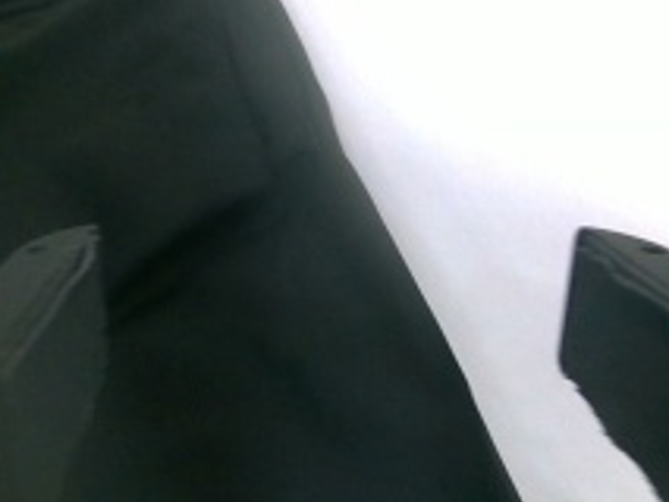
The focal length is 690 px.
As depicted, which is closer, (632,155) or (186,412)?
(186,412)

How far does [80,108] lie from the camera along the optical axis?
19.0 cm

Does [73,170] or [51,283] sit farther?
[73,170]

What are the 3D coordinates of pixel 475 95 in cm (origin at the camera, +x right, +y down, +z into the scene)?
(4.2, -4.7, 21.1)

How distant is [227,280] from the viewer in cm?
16.7

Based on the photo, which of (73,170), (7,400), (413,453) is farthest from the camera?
(73,170)

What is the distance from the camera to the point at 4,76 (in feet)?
0.645

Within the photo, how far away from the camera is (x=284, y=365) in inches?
6.18

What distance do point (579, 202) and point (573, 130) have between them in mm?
27

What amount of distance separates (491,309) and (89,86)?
0.421 ft

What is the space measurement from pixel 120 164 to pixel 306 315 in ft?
0.216

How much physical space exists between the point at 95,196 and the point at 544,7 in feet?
0.534

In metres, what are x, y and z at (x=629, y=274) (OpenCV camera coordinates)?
(0.037, 0.003, 0.089)

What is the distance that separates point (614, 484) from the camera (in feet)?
0.484

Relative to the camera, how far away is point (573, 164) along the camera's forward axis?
19.7 centimetres

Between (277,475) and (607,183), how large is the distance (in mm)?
119

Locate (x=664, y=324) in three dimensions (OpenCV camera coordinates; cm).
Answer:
(3.7, 0.8, 8.2)

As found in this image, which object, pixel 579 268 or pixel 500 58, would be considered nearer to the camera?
pixel 579 268

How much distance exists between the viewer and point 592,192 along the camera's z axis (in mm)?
191

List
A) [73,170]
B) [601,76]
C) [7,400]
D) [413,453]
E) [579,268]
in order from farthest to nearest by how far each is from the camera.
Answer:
[601,76], [73,170], [413,453], [579,268], [7,400]

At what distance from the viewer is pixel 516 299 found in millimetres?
171

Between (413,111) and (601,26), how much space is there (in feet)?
0.253

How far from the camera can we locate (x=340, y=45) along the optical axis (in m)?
0.222
